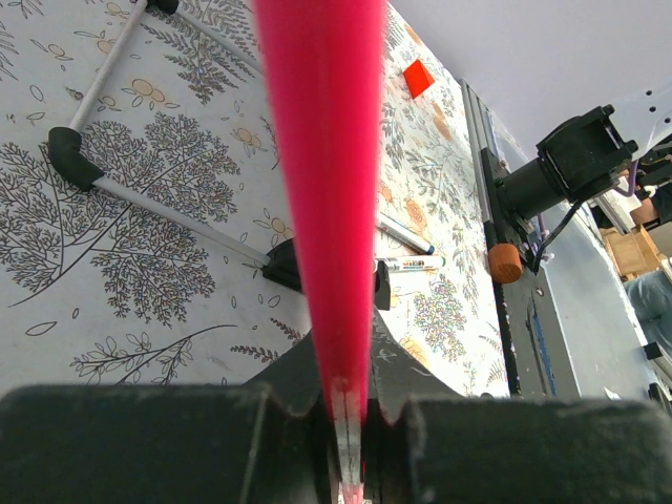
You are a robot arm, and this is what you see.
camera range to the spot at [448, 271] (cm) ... 37
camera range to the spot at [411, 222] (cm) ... 37
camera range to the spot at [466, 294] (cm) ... 38
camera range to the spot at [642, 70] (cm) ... 74
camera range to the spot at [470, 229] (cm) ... 46
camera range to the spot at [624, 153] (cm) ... 46
